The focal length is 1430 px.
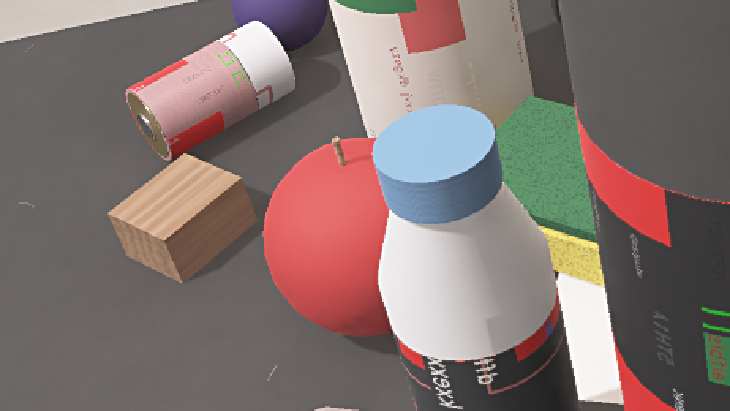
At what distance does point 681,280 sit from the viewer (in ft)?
0.941

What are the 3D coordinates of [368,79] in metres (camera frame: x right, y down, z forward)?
(0.002, -0.046, 0.531)

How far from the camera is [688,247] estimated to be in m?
0.279

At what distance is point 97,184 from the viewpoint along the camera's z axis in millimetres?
594

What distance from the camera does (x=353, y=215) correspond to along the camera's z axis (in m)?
0.448

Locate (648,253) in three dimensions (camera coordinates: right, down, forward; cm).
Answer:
(5.8, 1.0, 29.0)

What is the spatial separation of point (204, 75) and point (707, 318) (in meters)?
0.331

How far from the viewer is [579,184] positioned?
48.2 cm

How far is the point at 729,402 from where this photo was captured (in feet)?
0.993

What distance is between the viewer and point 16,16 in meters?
2.714

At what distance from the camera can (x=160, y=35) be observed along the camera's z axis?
2.213 feet

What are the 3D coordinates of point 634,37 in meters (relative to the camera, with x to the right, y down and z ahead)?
(0.048, -0.030, 0.254)

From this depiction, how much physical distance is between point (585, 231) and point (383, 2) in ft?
0.357

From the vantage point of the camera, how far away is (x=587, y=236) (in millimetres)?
465
